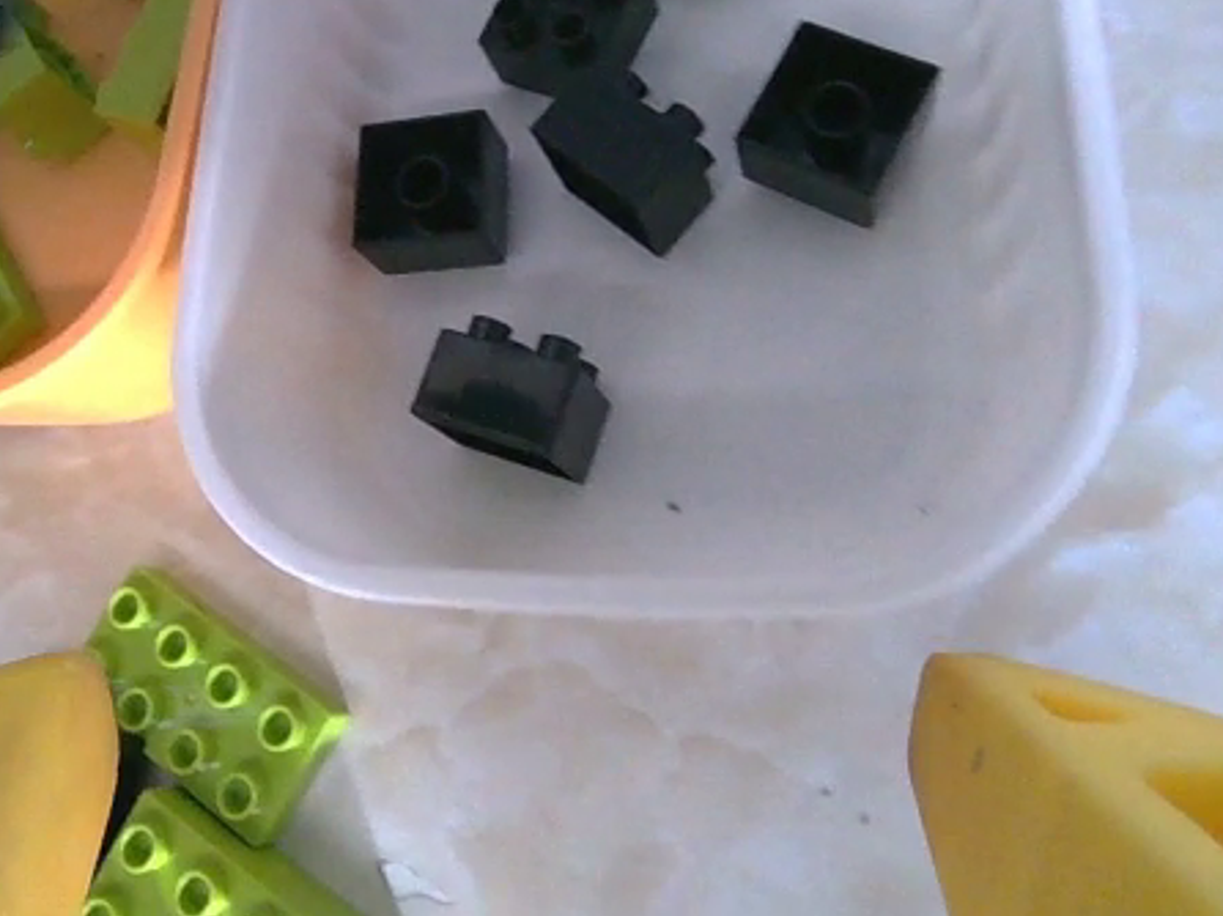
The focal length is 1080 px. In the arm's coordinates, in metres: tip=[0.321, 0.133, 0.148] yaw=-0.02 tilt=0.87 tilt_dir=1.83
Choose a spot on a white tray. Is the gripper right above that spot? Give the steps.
White tray: pixel (1062, 319)
Where the gripper would land: (723, 716)
Error right in the image ≈ 0.063 m
Error up in the image ≈ 0.056 m
Image right, in the arm's axes = (cos(yaw), sin(yaw)) = (cos(-0.02), sin(-0.02)) = (1.000, -0.020)
Image up, in the arm's axes = (-sin(yaw), cos(yaw)) = (0.020, 1.000)
Move = error right × image right + error up × image up = 0.063 × (1.000, -0.020) + 0.056 × (0.020, 1.000) = (0.064, 0.055) m
Goal = tip + move = (0.321, 0.133) + (0.064, 0.055) = (0.385, 0.188) m
Length of the move = √(0.064² + 0.055²) = 0.084 m
Lined up (within 0.02 m)? 0.084 ≥ 0.02, so no
